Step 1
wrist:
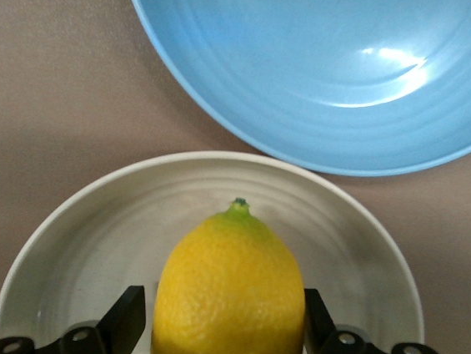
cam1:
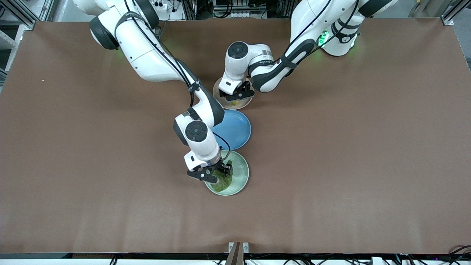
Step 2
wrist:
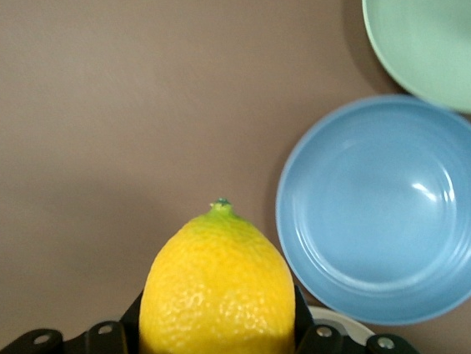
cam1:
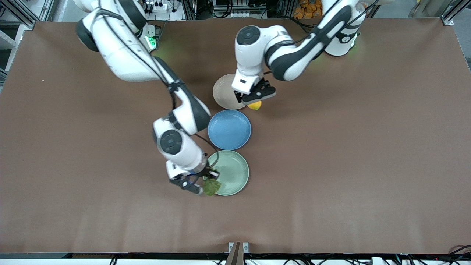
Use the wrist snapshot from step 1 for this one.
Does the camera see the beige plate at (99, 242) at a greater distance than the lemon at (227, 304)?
yes
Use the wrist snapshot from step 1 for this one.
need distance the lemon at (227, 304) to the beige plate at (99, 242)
about 7.8 cm
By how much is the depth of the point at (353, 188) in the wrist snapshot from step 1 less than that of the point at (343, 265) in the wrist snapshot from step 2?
13.7 cm
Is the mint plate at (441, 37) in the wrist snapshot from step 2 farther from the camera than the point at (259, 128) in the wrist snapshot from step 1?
yes
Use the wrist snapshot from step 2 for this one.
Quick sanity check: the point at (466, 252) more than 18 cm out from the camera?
yes
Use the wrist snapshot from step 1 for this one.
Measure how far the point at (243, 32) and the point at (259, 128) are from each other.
about 4.2 cm
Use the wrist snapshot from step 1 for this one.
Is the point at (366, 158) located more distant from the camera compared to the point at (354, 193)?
no
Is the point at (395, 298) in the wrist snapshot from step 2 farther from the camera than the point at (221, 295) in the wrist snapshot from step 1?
yes
